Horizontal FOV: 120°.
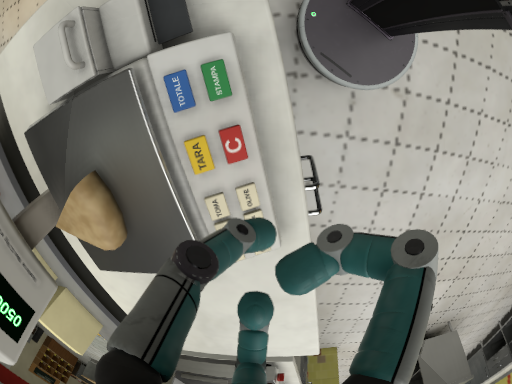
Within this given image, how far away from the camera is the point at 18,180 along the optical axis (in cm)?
56.0

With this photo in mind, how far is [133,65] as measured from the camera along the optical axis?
25.8 cm

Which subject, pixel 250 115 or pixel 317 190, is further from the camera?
pixel 317 190

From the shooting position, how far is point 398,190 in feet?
4.366

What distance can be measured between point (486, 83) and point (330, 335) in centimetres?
271.2

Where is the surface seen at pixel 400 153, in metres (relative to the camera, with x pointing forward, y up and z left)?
(1.212, 0.220, -0.826)

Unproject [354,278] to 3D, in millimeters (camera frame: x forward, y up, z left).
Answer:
(1765, -695, -792)

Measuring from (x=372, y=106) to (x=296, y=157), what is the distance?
38.79 inches

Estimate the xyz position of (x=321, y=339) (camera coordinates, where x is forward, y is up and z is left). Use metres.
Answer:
(2.364, -1.686, -0.749)

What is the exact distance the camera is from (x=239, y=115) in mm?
314

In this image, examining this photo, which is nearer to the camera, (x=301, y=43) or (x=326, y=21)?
(x=326, y=21)

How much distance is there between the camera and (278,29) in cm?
97.6

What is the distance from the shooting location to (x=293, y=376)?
92.8 cm

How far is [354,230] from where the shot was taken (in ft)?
4.986

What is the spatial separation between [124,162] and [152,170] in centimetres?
4.6

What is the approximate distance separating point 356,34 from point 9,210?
1505 millimetres

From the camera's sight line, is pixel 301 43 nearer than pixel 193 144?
No

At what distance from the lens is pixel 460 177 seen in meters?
1.216

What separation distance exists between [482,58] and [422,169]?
2.696ft

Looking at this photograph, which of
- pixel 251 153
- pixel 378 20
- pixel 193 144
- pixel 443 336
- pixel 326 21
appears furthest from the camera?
pixel 443 336

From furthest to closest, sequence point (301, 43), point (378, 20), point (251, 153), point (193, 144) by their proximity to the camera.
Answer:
point (301, 43) → point (378, 20) → point (251, 153) → point (193, 144)

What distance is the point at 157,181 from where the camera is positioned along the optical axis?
31.0cm

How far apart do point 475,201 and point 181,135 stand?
1.981m
